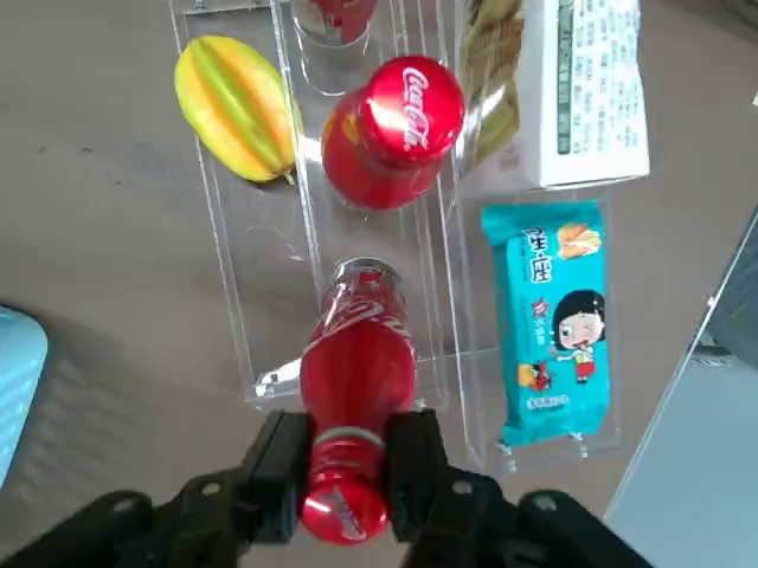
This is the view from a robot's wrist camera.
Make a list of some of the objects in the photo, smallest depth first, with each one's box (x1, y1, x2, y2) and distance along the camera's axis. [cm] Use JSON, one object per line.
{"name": "white snack box", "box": [456, 0, 650, 195], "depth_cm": 13.6}
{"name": "clear plastic box", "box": [442, 0, 649, 475], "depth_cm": 13.6}
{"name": "blue snack packet", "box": [482, 201, 610, 446], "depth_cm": 21.1}
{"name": "light blue plastic object", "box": [0, 306, 47, 488], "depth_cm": 33.2}
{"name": "clear plastic tray", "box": [172, 0, 449, 407], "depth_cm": 37.7}
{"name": "clear plastic box", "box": [172, 0, 621, 475], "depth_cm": 37.7}
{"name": "clear plastic tray", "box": [444, 181, 623, 476], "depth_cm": 39.6}

